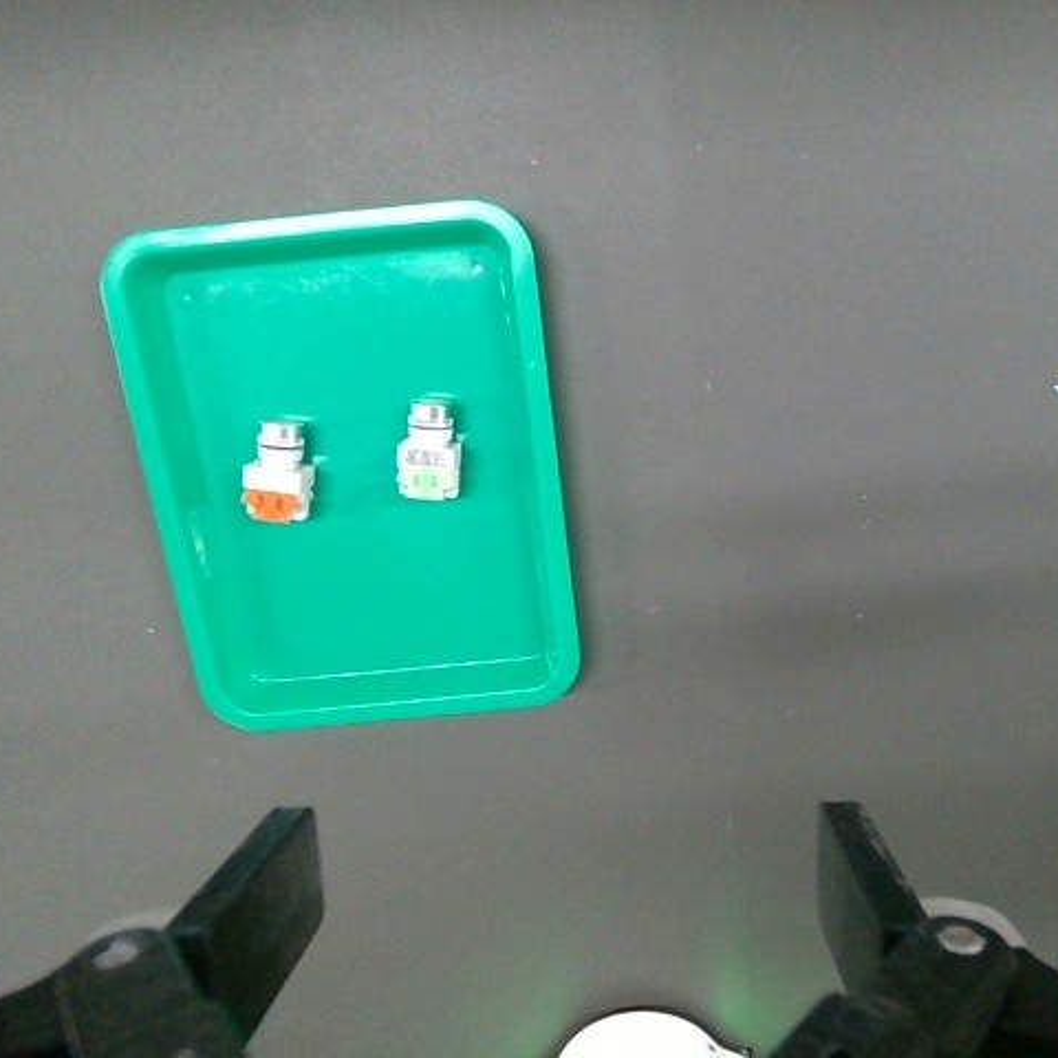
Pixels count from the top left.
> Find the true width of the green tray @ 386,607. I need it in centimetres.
Looks like 26.5 centimetres.
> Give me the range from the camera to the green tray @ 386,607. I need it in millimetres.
601 millimetres or so.
